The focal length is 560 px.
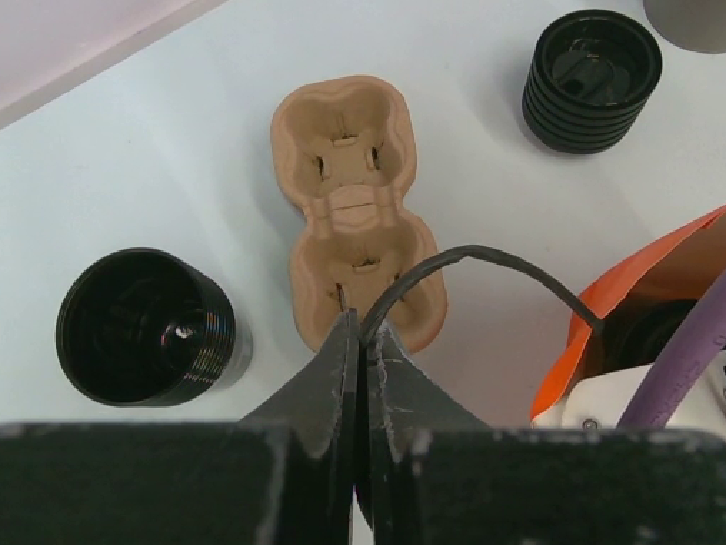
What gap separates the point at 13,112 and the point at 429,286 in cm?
43.9

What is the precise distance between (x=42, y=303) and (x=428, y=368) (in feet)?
1.070

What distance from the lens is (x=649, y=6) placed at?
18.80 inches

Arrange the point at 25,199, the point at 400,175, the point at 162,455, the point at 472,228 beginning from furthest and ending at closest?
the point at 25,199 → the point at 472,228 → the point at 400,175 → the point at 162,455

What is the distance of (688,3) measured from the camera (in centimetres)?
43.8

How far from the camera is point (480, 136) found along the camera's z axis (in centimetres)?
47.0

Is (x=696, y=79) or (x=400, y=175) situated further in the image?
(x=696, y=79)

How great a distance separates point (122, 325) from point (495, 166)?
30.9 cm

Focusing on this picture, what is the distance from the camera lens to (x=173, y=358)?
1.290 feet

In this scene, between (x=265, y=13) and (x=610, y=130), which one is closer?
(x=610, y=130)

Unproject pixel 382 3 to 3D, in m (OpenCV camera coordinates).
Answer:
(0.018, -0.251, 0.513)

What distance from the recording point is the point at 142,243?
476 millimetres

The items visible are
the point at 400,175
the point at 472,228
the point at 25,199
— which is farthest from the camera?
the point at 25,199

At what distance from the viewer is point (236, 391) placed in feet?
1.435

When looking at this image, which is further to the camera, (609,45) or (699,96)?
(699,96)

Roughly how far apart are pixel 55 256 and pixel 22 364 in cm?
9.2

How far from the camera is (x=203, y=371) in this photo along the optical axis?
1.089 ft

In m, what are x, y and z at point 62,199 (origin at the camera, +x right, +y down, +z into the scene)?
(-0.267, -0.065, 0.494)

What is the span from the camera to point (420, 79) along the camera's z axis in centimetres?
48.9

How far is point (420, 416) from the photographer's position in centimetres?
8.0

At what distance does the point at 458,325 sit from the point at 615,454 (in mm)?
406

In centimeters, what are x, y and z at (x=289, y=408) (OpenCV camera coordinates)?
(-1.1, 2.0, 8.4)

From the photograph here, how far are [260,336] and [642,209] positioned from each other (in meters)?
0.321
